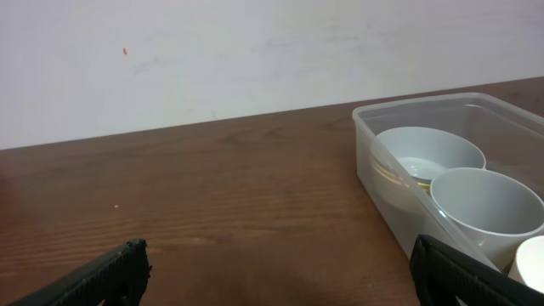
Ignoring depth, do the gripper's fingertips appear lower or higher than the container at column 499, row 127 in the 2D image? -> lower
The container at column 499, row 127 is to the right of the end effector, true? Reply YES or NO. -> YES
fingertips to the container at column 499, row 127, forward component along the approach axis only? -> about 9.3 in
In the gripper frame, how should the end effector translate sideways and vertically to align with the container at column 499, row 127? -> right by 10.5 in, down by 1.7 in
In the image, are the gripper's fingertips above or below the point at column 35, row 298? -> above
